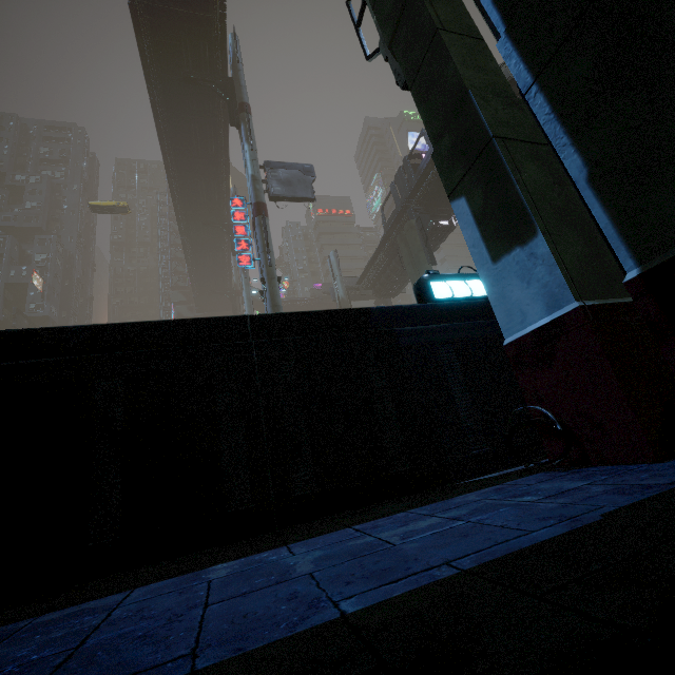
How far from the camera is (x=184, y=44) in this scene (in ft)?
76.5

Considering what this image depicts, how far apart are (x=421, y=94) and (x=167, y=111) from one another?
102 ft

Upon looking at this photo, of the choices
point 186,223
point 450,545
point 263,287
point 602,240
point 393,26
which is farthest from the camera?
point 186,223

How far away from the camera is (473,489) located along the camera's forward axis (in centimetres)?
266

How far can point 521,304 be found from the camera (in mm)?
2996

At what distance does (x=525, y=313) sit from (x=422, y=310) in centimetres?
131

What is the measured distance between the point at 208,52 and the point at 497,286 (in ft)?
100

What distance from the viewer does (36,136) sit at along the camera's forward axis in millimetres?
66188

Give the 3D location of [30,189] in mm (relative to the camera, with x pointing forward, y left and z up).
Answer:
(60188, 54827, 26426)

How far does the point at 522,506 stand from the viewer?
178 centimetres

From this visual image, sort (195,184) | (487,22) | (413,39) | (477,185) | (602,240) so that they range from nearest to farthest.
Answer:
(602,240)
(477,185)
(487,22)
(413,39)
(195,184)

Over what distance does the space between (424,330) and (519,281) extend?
1.12 meters

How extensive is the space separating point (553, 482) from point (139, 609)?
243 cm

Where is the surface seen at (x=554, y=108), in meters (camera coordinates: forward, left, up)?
(2.57, -1.65, 1.74)

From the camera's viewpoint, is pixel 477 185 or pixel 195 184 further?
pixel 195 184

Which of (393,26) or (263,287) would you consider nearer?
(393,26)

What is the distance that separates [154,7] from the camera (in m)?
21.3

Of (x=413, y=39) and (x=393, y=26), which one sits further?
(x=393, y=26)

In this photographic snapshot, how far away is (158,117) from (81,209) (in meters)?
48.9

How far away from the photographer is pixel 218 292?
5225 centimetres

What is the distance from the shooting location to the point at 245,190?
77.0m

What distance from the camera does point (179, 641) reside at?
1036mm

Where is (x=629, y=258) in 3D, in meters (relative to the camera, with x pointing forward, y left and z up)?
(2.19, -1.89, 0.51)
